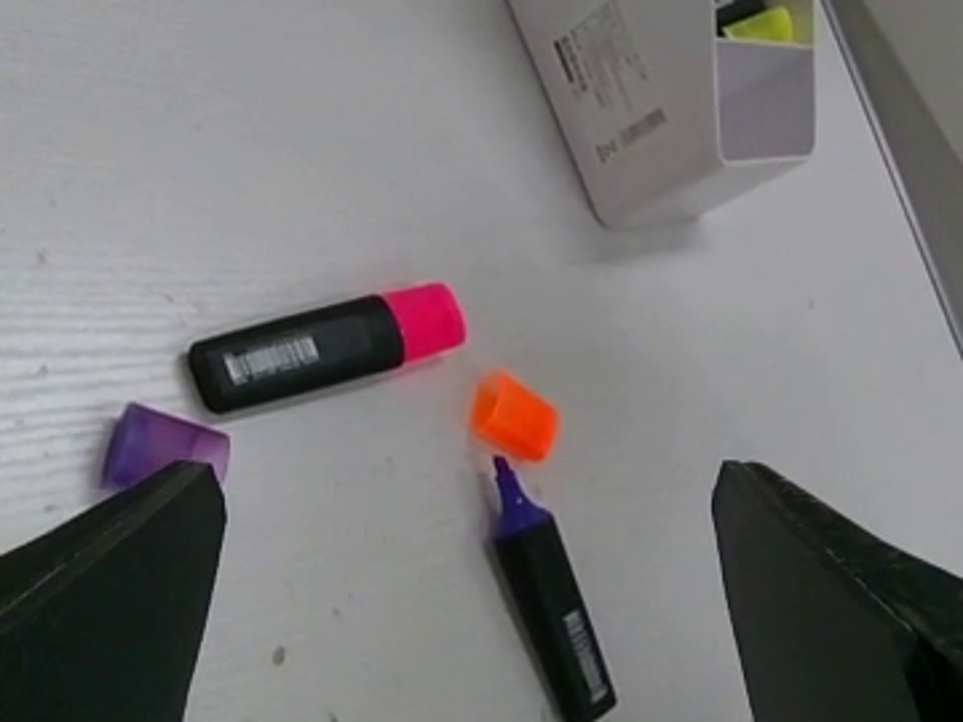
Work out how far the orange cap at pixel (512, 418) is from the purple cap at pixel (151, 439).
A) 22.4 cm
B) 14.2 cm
B
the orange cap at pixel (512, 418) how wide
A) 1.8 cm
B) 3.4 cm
B
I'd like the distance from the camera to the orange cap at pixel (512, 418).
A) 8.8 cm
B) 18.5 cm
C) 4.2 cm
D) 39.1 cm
D
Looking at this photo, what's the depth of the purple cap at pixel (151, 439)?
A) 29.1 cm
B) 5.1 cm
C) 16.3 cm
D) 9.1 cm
A
